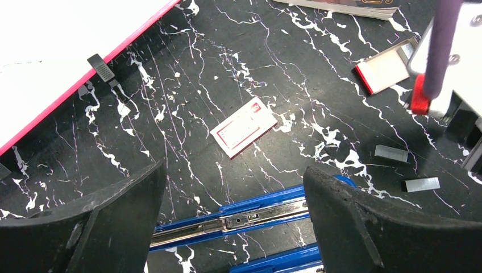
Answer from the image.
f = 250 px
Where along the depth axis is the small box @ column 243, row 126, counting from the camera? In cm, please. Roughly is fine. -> 28 centimetres.
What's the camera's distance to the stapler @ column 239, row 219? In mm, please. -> 251 millimetres.
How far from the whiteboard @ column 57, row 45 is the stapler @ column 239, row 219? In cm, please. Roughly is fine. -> 25 centimetres.
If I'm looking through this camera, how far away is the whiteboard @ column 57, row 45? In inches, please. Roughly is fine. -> 10 inches.
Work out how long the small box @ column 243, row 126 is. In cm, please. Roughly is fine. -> 7 centimetres.
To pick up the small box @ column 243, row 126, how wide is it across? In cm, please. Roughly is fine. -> 4 centimetres.
